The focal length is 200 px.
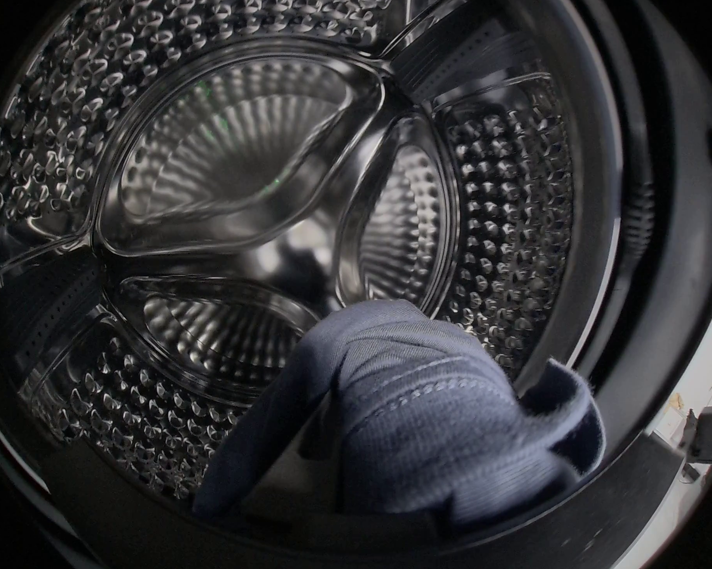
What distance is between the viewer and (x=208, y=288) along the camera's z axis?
196 mm

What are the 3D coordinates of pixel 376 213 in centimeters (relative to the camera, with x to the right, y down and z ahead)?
(2.4, -8.7, 23.6)

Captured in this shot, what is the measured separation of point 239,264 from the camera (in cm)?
19.6

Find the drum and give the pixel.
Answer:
(242, 161)

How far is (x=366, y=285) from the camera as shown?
0.251 m

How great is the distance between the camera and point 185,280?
18.3 centimetres

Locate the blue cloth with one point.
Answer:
(436, 417)

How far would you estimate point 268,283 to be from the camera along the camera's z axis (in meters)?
0.210

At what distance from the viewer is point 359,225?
0.226m

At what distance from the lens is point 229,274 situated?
7.72 inches

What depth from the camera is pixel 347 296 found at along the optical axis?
238mm
